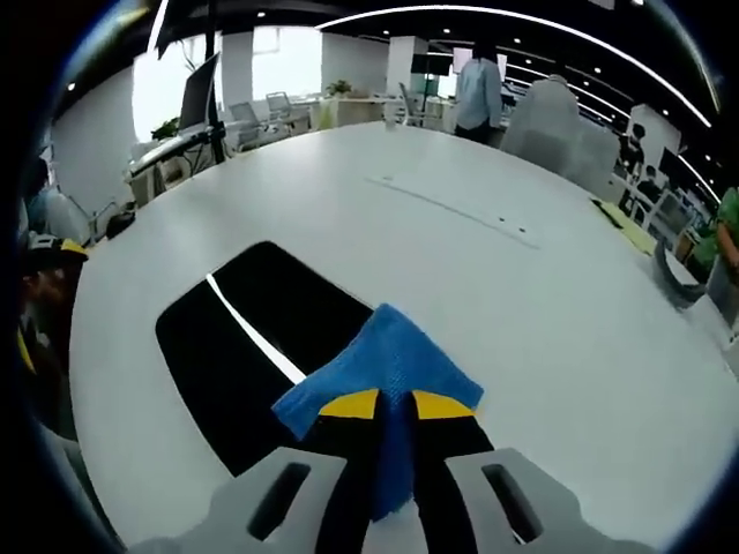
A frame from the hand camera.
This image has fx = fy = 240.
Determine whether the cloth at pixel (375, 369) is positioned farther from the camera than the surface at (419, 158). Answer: no
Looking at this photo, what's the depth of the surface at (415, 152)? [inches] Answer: 21.0in
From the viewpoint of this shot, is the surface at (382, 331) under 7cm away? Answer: no
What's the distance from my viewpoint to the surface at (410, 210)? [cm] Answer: 31.7cm
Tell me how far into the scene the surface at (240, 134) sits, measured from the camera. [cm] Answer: 194.1cm
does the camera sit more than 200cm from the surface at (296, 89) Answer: yes
